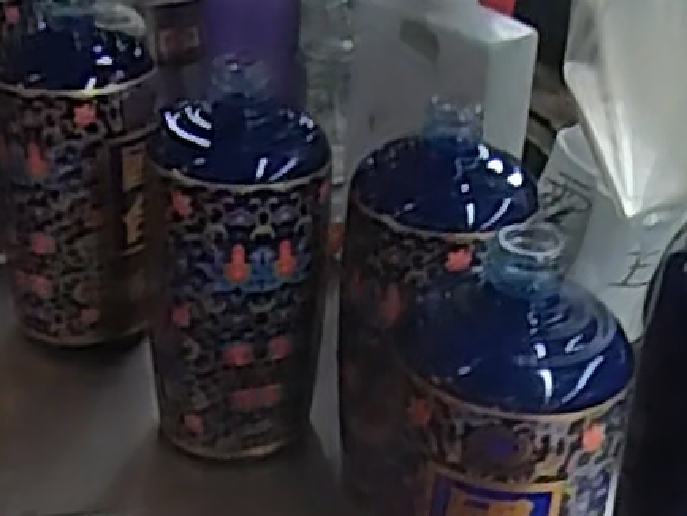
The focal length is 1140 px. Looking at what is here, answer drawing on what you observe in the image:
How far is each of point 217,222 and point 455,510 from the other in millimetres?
181

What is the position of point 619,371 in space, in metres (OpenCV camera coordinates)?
(0.092, 0.038, 0.375)

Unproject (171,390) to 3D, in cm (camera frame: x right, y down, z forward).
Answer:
(-8.1, 6.3, 54.8)

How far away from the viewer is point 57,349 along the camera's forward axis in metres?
0.645

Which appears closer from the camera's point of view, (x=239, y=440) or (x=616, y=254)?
(x=239, y=440)

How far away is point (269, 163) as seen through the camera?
0.492 m

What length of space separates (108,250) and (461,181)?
0.220m

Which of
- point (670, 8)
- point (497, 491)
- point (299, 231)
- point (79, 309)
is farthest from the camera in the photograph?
point (79, 309)

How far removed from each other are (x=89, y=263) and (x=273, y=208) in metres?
0.153

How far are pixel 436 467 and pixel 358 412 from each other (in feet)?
0.451

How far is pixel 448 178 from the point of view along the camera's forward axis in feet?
1.540

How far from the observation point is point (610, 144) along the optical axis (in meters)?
0.486

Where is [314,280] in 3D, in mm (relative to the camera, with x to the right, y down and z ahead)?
(-13, 11, 526)

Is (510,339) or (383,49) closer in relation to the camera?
(510,339)

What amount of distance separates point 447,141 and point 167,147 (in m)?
0.129

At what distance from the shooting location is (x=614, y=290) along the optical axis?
0.676 m

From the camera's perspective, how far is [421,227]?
46.5 cm

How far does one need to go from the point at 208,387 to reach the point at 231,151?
11.7cm

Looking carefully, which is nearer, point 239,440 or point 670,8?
point 670,8

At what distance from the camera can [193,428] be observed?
552 mm

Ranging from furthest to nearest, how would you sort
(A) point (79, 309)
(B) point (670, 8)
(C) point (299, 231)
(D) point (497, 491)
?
(A) point (79, 309) → (C) point (299, 231) → (B) point (670, 8) → (D) point (497, 491)

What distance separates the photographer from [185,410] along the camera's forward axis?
54.9 centimetres

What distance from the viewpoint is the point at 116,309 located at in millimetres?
625
